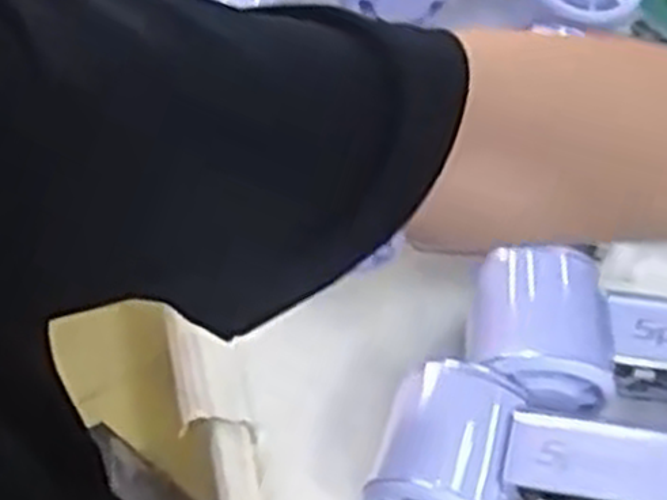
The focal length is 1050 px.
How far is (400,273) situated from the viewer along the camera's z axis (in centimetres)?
48.7

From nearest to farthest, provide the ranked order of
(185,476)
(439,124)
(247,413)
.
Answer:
(439,124) → (247,413) → (185,476)

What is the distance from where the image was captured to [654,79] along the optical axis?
0.338m

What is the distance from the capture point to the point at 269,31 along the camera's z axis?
30.9 centimetres

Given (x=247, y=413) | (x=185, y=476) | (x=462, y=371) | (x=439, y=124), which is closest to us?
(x=439, y=124)

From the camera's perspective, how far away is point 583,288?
1.462 feet

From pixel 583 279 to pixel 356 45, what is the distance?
17.7 centimetres

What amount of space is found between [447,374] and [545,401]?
0.134ft

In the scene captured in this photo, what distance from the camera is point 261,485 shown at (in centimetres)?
44.2

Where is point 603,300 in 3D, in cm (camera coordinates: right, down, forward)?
(11.1, 2.0, 44.3)

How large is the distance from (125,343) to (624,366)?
87.1 centimetres

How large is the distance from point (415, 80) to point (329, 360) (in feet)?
0.616

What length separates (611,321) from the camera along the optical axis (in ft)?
1.449

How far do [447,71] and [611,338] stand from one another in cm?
16.9

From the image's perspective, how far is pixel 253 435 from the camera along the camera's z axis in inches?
17.90

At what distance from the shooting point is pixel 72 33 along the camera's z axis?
0.889 feet

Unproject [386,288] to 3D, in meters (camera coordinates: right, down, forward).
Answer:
(0.024, 0.017, 0.485)

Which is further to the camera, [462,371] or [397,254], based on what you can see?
[397,254]

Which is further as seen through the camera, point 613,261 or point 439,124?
point 613,261

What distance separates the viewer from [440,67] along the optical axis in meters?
0.321

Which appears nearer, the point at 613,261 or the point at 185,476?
the point at 613,261

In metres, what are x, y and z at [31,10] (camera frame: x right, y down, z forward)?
(-0.080, -0.063, 0.269)

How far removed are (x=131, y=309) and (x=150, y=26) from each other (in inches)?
37.37
